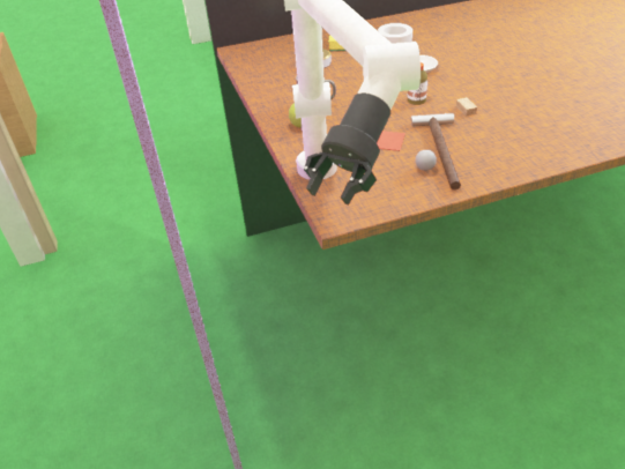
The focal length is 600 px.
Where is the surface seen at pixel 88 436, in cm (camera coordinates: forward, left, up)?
(192.7, 70.1, -63.1)

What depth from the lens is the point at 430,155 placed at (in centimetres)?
140.5

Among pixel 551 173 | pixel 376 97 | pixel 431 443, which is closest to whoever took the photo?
pixel 376 97

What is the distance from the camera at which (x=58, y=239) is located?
8.774 feet

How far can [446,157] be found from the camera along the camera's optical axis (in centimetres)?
142.9

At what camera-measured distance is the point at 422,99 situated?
65.80 inches

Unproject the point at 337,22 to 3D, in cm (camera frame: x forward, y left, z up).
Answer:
(100.5, -4.3, 35.5)

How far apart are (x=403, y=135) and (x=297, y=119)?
0.281 m

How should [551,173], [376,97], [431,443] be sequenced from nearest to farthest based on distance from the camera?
[376,97] → [551,173] → [431,443]

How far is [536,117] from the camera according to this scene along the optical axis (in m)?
1.591

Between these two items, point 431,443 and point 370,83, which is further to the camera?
point 431,443

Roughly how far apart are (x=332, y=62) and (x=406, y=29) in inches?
11.13

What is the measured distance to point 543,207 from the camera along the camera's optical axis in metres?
2.625

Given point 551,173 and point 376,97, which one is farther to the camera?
point 551,173

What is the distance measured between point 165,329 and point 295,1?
4.783 ft

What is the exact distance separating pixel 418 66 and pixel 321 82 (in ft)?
1.371

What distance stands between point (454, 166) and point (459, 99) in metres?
0.323

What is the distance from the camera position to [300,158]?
4.750 feet

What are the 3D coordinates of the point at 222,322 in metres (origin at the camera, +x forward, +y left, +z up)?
(2.245, 0.331, -0.325)

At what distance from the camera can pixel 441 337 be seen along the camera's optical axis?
83.50 inches

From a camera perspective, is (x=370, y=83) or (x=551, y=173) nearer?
(x=370, y=83)

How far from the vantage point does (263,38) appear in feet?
6.847

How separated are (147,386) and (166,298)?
0.401 metres
